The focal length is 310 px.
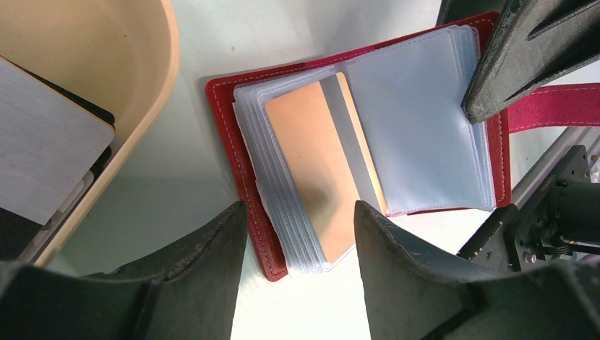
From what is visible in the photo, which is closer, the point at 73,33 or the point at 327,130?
the point at 73,33

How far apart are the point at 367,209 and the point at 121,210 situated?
0.330 feet

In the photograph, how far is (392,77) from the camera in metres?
0.151

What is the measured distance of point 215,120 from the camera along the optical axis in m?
0.143

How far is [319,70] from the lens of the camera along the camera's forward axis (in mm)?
156

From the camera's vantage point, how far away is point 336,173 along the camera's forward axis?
0.521 feet

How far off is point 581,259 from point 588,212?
0.061m

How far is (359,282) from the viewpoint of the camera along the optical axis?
0.196m

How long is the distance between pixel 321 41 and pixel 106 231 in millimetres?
143

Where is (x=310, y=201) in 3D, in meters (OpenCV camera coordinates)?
(0.005, 0.015, 0.149)

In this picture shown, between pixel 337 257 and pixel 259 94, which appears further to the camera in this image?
pixel 337 257

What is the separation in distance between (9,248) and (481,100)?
0.173 metres

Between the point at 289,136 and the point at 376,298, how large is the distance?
7.7 centimetres

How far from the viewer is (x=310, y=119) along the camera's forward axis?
0.491 feet

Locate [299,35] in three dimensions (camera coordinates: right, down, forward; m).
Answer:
(0.000, -0.073, 0.170)

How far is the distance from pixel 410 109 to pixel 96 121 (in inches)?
5.19

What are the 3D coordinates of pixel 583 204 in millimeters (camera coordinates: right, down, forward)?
(277, 34, 298)

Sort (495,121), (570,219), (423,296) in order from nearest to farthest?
1. (423,296)
2. (495,121)
3. (570,219)

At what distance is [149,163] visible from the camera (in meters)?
0.132

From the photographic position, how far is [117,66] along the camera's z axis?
121 millimetres

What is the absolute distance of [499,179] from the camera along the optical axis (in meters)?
0.152

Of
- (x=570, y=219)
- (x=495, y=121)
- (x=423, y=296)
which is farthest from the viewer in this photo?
(x=570, y=219)
